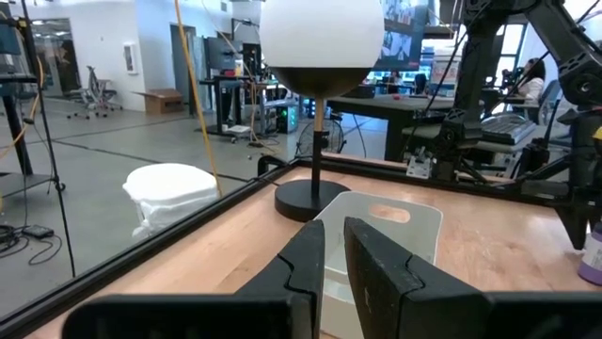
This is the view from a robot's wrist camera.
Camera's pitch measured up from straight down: 70°
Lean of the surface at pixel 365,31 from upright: 5°
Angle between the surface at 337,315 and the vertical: 1°
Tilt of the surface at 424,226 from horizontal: 80°
